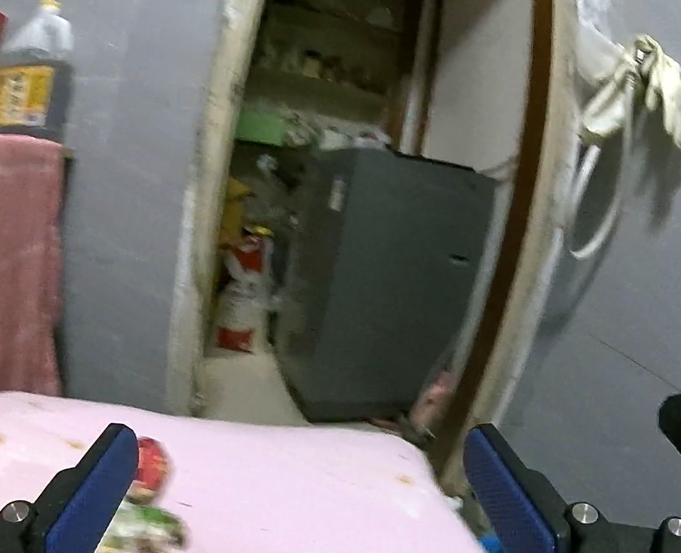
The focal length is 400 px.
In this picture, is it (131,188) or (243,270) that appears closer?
(131,188)

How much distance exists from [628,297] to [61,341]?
111.6cm

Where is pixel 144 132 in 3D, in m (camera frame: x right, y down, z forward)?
(-0.300, -0.235, 0.541)

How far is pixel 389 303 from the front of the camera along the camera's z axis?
114.8 centimetres

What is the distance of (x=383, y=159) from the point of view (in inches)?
40.59

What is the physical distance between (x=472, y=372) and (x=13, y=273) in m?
0.974

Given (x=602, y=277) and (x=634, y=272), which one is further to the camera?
(x=602, y=277)

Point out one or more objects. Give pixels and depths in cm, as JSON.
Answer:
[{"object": "red-white bag", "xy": [243, 300], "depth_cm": 155.6}, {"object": "open doorway", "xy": [358, 203], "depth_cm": 104.2}, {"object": "green-white crumpled wrapper", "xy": [146, 528], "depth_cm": 17.4}, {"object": "red wrapper", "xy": [154, 464], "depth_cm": 23.0}, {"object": "grey cabinet", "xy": [392, 280], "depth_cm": 113.1}]

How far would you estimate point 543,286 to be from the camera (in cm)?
82.1

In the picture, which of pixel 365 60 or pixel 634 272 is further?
pixel 365 60

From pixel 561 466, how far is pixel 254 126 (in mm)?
1659

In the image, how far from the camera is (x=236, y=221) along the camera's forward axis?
5.034 feet

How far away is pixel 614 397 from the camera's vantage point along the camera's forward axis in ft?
2.174

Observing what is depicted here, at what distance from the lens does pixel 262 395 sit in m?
1.302

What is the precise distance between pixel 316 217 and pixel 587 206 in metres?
0.804

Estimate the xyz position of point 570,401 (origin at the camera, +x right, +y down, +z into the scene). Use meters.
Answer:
(0.546, 0.273, 0.778)

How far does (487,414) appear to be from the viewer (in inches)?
35.32

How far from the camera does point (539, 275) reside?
2.685 ft
